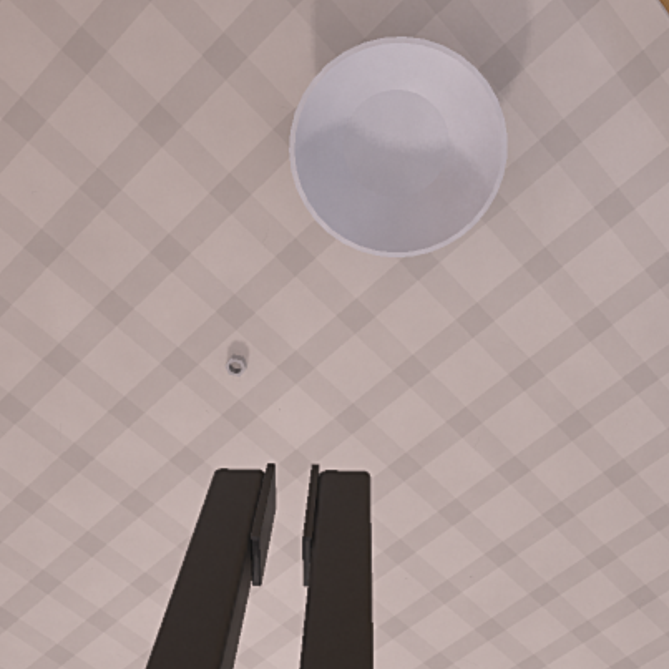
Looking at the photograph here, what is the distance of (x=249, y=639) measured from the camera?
22.01 inches

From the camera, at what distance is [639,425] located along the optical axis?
1.482 feet

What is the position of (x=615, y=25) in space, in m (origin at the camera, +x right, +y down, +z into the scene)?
(0.161, -0.177, 0.339)

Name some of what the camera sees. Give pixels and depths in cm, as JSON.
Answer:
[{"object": "bowl", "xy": [399, 146], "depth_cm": 37.1}, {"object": "nut", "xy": [236, 371], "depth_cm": 44.4}]

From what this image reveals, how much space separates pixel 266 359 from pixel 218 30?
21.2 centimetres

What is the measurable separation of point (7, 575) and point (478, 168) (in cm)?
48.5

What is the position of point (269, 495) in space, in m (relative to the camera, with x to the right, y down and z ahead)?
(-0.010, 0.025, 0.100)

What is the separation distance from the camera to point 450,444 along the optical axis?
466 mm

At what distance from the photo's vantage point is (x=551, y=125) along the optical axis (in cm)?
36.5

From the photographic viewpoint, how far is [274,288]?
42.0 cm

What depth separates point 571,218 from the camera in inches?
15.30

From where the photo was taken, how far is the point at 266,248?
408mm

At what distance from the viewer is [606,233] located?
39.1 cm

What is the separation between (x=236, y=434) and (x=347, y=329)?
0.117 m
